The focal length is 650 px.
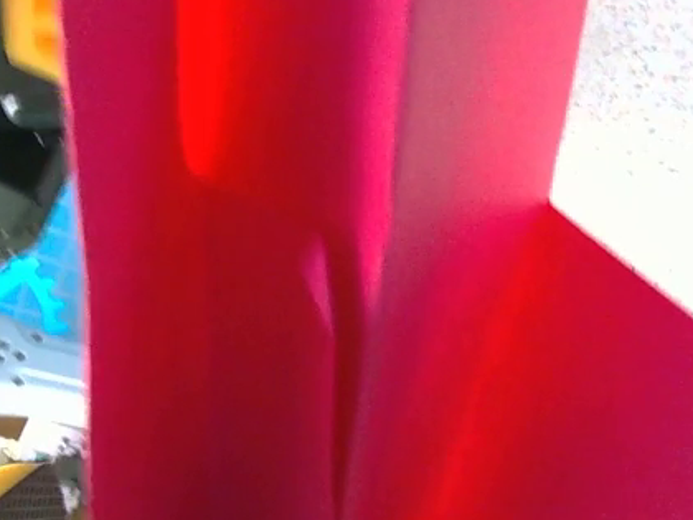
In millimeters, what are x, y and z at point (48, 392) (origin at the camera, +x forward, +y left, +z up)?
(427, 202, -89)

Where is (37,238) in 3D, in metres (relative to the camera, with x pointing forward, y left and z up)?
(0.255, 0.125, 0.009)

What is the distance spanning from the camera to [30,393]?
42.6cm

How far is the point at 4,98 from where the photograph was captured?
0.12 meters

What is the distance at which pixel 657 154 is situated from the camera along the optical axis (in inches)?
15.01

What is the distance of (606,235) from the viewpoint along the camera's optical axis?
15.69 inches

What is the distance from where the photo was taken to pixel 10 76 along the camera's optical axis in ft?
0.36

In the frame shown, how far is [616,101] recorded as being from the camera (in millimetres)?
434

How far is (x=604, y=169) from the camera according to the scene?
42.2cm

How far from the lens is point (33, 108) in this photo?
12.3cm

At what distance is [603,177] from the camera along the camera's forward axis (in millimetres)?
421
